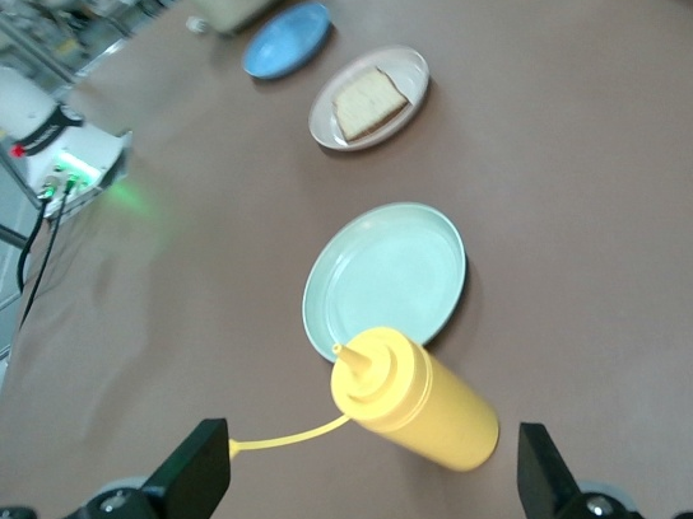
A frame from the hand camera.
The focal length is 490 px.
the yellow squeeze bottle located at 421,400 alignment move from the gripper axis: Right 0.7 in, down 1.7 in
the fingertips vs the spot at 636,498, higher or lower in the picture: Higher
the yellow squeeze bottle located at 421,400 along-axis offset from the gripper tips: 5.2 in
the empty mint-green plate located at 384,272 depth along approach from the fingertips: 15.6 in
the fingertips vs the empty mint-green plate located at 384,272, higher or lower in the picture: Lower
